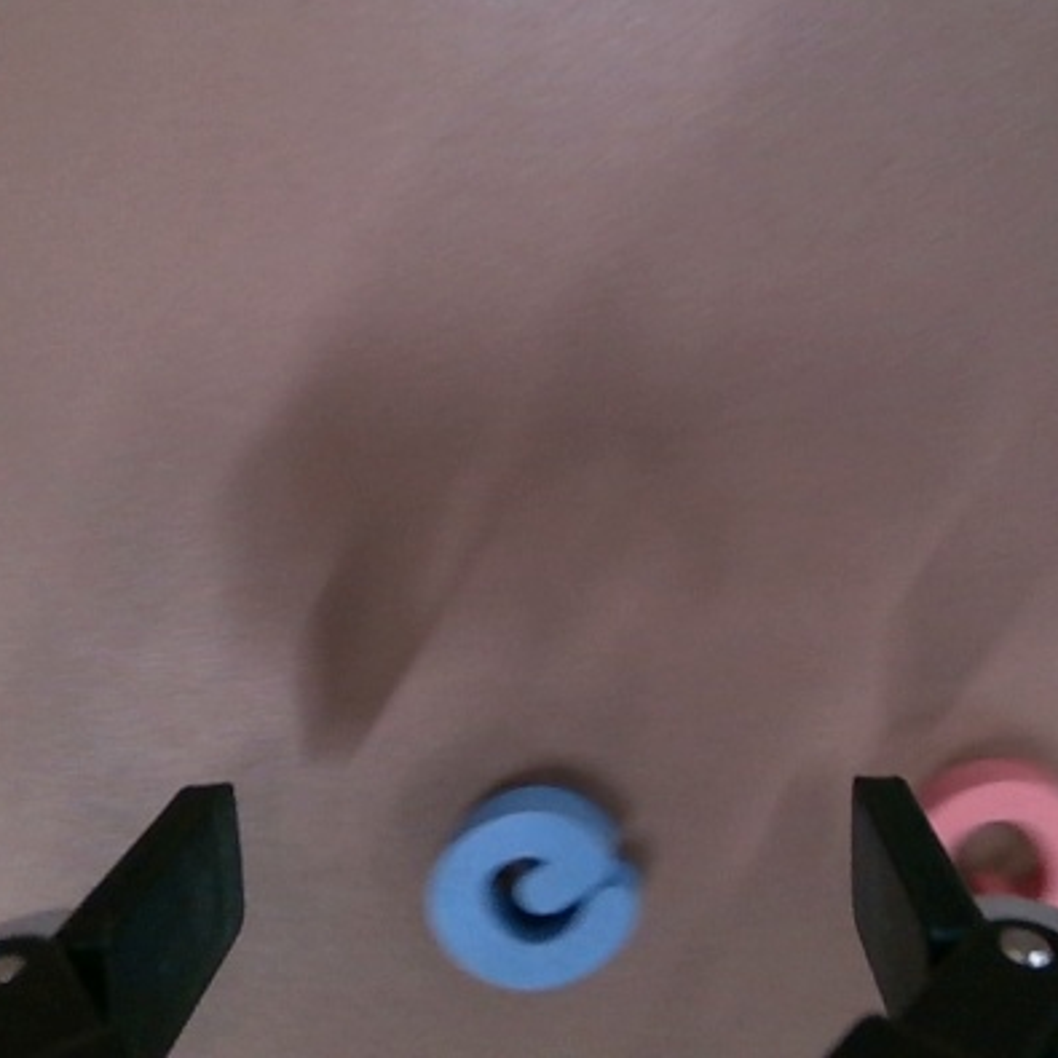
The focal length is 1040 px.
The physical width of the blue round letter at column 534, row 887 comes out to 3.3 cm.
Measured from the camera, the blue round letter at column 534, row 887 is 16.5 cm away.
